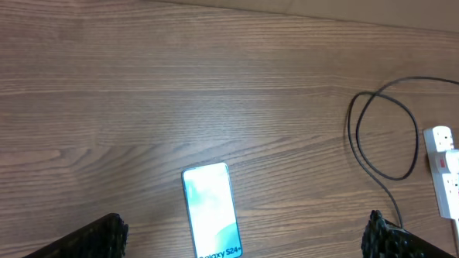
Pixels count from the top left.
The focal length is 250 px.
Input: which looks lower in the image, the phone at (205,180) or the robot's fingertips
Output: The robot's fingertips.
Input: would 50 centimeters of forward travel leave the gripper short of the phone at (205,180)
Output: No.
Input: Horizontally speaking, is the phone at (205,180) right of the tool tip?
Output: No.
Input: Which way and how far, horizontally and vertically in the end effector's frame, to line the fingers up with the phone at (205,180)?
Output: 7.1 centimeters left and 17.1 centimeters down.
